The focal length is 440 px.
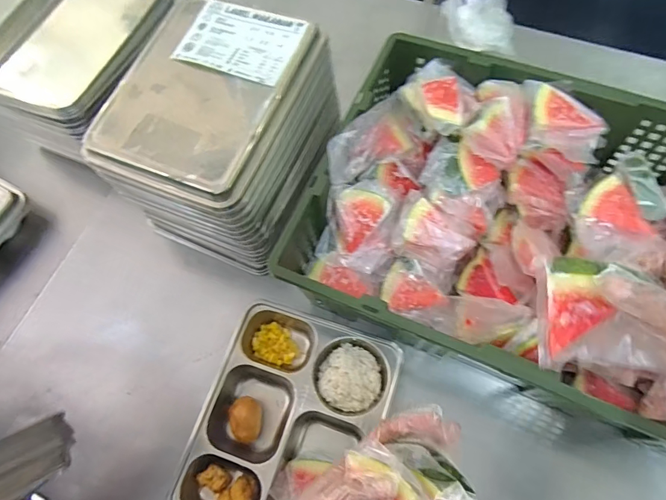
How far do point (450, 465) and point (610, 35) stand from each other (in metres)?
2.234

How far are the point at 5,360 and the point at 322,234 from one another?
50.8 cm

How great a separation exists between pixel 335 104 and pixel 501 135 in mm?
246

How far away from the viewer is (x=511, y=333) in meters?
0.490

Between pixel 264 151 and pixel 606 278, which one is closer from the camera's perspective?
pixel 606 278

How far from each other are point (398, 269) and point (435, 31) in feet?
1.714

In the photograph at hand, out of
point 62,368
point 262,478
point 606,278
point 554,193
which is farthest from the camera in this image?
point 62,368

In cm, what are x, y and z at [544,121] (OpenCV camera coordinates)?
(25.2, -15.3, 53.6)

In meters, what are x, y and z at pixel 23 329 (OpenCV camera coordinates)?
(-0.472, 0.122, 0.655)

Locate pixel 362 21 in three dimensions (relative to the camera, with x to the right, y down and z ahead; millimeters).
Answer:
(55, -428, 843)

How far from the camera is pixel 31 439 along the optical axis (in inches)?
13.18

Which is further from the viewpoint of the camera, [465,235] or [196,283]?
[196,283]

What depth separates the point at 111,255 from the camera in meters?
0.717

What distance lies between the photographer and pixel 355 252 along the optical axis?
550 mm

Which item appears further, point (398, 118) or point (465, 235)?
point (398, 118)

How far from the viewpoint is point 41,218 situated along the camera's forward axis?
2.491ft

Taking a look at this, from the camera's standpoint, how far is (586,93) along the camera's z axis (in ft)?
1.820

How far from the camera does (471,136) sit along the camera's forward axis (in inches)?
20.84

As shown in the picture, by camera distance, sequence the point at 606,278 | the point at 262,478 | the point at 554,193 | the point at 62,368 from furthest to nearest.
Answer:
the point at 62,368 > the point at 554,193 > the point at 262,478 > the point at 606,278

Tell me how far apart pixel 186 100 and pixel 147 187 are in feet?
0.380

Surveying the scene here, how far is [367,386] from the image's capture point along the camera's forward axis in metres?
0.556

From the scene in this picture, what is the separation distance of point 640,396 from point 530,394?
11.8 centimetres

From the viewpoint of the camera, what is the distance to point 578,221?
1.847ft
